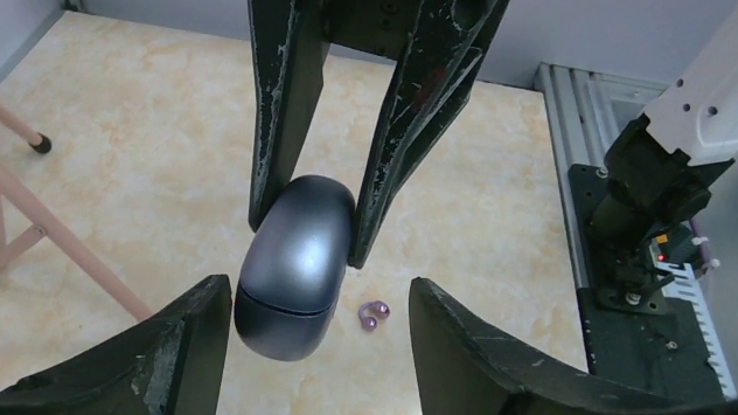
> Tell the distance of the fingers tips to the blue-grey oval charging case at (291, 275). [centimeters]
Approx. 2.1 cm.
